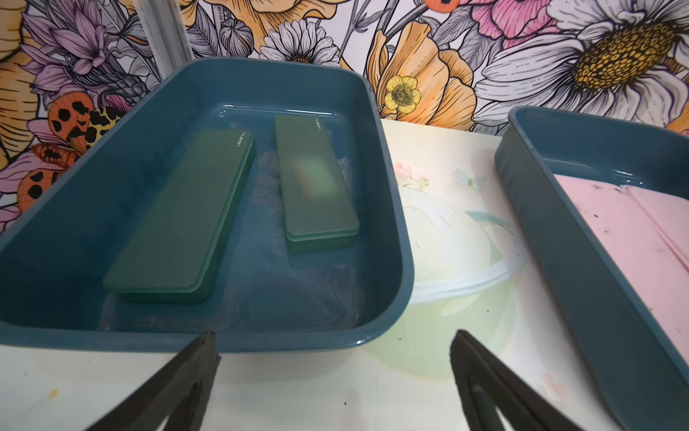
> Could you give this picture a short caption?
Two green boxes in a teal bin by a floral backdrop
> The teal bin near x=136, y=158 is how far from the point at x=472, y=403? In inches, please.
Roughly 12.4 inches in a straight line.
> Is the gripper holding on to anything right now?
No, nothing
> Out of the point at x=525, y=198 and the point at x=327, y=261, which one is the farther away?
The point at x=525, y=198, I'd say.
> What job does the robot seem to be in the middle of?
It seems to be sorting or moving items between containers, though no move is under way in this shot.
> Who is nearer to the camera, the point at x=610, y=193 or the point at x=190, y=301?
The point at x=190, y=301, it seems.
